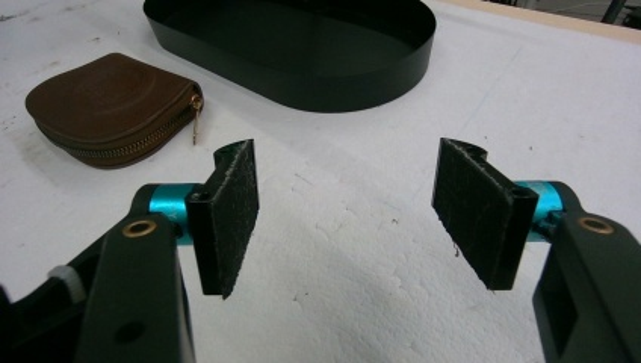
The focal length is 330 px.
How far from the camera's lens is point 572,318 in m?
0.063

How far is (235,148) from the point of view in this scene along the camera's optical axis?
101 mm

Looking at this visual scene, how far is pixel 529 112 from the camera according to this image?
0.216m

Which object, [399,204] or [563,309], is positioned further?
[399,204]

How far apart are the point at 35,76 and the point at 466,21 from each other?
1.330ft

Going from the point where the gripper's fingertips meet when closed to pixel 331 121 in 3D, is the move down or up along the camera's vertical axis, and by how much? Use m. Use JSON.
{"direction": "up", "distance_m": 0.047}

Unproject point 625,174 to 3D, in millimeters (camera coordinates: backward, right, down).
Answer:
(-177, 165, -3)

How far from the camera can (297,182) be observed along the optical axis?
19.3 centimetres

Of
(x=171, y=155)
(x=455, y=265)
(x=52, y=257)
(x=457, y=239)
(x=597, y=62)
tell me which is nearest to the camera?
(x=457, y=239)

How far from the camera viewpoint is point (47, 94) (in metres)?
0.226

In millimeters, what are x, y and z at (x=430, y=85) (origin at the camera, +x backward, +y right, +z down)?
(-245, 82, -71)

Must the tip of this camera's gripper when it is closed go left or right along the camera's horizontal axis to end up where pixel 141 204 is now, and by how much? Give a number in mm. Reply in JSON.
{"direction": "left", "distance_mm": 54}

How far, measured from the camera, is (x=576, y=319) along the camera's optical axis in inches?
2.38

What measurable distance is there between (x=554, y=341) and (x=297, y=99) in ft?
0.648

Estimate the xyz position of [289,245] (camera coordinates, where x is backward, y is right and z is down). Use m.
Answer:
(-0.166, -0.015, 0.033)

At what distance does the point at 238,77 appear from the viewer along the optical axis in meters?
0.259

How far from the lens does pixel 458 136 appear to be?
207 millimetres

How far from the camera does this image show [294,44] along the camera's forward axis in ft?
0.989

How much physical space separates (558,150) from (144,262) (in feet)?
0.721

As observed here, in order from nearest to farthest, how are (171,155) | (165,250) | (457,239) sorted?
(165,250) → (457,239) → (171,155)

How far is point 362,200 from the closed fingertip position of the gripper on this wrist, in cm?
7.0

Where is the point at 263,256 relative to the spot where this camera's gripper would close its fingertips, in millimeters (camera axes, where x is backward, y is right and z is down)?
(-51, -37, 31)

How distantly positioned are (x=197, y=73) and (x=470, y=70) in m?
0.225

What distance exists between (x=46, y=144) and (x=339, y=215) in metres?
0.222

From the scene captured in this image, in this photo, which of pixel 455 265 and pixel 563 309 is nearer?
pixel 563 309

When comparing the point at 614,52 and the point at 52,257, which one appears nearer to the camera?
the point at 52,257

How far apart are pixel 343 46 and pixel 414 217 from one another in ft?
0.614
